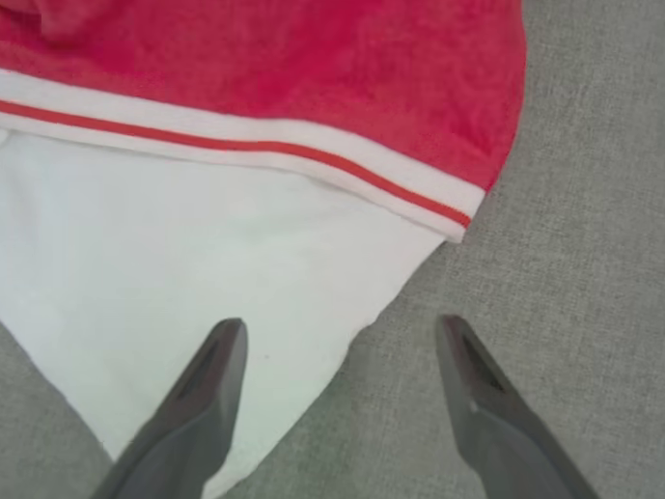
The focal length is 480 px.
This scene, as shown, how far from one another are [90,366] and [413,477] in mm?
108

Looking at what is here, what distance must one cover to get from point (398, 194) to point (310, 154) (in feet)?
0.101

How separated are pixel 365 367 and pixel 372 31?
0.352 ft

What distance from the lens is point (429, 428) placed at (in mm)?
145

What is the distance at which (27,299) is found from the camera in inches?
6.26

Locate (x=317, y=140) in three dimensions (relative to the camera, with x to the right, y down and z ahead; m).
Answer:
(-0.005, -0.035, 0.153)

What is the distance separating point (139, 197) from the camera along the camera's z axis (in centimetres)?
15.8

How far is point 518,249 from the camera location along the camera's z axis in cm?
15.4

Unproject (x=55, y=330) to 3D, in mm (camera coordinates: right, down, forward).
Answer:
(-90, 27, 156)

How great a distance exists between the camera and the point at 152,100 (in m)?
0.157

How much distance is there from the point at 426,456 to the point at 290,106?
0.119 metres

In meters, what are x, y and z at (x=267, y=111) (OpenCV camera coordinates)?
(-0.021, -0.045, 0.156)

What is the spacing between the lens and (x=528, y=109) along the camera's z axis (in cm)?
16.2

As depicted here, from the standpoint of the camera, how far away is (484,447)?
75 mm

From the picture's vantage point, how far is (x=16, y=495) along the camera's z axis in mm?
151

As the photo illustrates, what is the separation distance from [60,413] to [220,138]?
0.338 ft

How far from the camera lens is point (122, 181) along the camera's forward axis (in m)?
0.159

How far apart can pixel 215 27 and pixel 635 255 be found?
0.516ft
